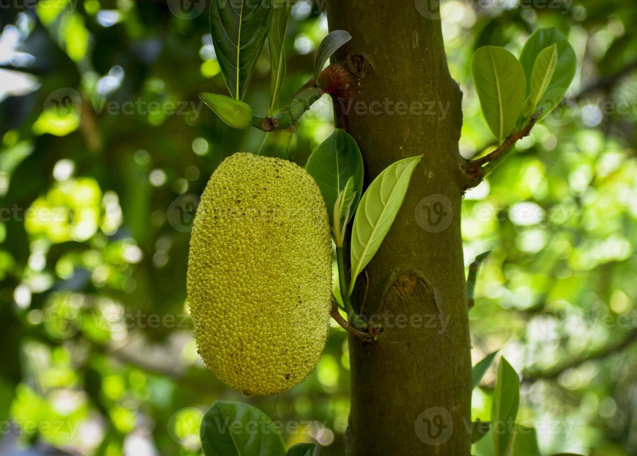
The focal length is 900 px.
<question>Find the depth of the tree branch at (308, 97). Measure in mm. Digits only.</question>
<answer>951</answer>
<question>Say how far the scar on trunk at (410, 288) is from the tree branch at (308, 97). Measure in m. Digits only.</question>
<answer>0.234</answer>
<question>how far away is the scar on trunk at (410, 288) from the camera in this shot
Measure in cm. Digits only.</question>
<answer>98.0</answer>
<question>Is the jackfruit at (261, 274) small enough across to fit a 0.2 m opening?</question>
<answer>Yes</answer>
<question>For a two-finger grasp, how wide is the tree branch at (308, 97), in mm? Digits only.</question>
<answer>21</answer>
